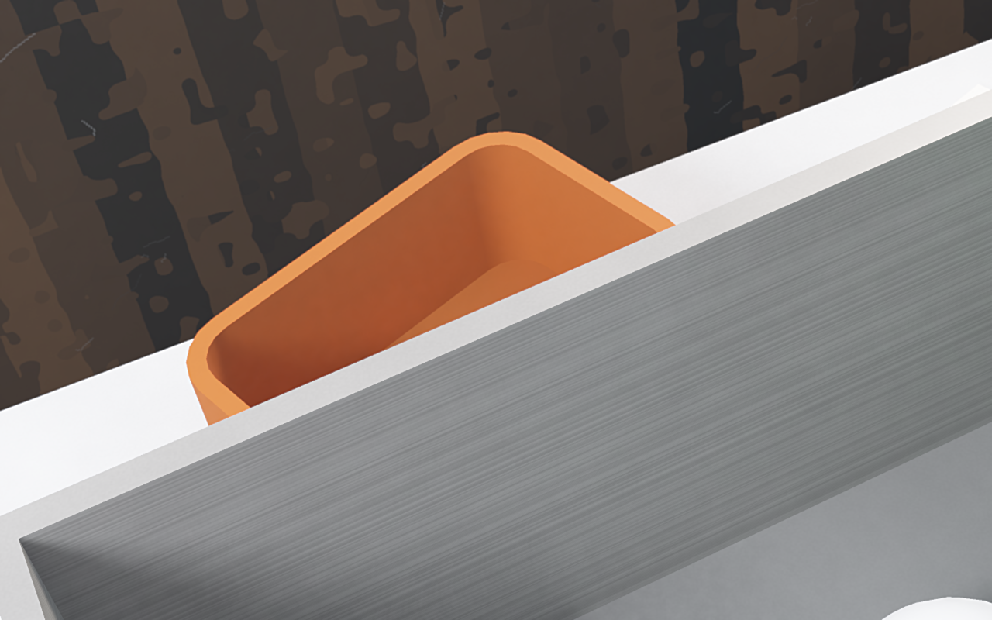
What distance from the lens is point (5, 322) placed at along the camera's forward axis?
0.811 metres

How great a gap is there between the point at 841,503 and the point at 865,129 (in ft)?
0.520

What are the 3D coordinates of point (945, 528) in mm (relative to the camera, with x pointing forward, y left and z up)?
(477, -120, -59)

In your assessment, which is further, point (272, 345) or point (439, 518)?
point (272, 345)

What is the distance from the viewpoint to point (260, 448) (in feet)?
1.251

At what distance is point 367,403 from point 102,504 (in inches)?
2.35

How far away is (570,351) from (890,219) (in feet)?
0.278

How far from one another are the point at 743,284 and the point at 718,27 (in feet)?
1.509

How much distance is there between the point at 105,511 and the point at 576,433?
4.47 inches

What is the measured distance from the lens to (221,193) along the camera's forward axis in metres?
0.808

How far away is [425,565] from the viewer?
432 mm

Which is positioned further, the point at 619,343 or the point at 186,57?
the point at 186,57

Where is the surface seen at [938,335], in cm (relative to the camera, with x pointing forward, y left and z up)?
(46.2, -11.4, -0.7)

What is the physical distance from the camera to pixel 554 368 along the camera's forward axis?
405mm

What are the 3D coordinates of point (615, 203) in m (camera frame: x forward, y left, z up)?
(0.510, -0.034, 0.030)

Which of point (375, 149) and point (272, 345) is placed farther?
point (375, 149)

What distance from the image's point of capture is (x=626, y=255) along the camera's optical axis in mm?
399

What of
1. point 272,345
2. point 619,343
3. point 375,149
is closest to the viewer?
point 619,343

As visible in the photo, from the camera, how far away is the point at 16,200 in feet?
2.525

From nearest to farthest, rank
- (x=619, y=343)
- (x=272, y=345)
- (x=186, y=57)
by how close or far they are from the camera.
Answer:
(x=619, y=343) → (x=272, y=345) → (x=186, y=57)

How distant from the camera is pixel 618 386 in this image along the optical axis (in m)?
0.419

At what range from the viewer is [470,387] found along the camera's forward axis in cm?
39.7
